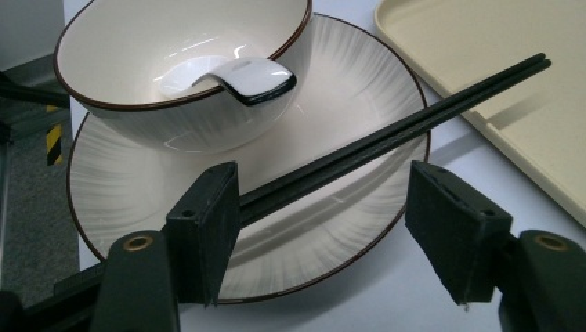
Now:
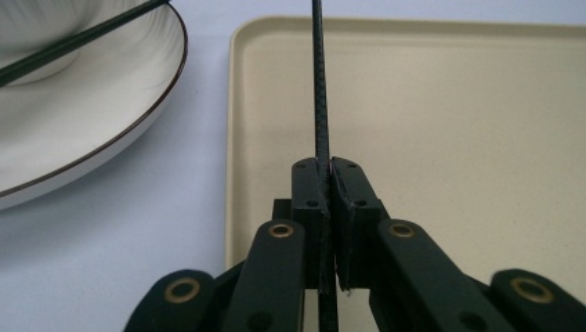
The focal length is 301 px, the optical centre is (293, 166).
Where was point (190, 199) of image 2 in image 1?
[463, 168]
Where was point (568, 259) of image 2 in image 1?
out of view
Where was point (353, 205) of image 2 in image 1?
on the gripper
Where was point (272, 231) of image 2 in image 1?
on the gripper
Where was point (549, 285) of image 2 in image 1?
on the gripper
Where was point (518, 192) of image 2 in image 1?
out of view
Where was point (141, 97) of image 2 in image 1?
[356, 104]
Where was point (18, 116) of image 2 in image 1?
[275, 159]
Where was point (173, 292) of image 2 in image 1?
on the gripper
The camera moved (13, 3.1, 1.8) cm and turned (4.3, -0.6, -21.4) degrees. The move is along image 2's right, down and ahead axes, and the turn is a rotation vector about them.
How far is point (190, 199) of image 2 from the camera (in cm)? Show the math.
Match in image 1: (463, 168)
Lens distortion: small
Without the rotation = (463, 168) rotated by (-4.3, 0.6, 21.4) degrees = (452, 254)
Disparity in x = 452 - 190 = 262 px
Pixels from centre = 452 - 293 = 159 px
Depth = (focal length × move right - pixels from centre × move ahead) / disparity = (301 × 13 - 159 × 1.8) / 262 = (3913 - 286.2) / 262 = 3626.8 / 262 = 13.8 cm
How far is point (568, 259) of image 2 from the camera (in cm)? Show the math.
Match in image 1: out of view, so can't triangulate
Depth by eye ≈ 13.6 cm
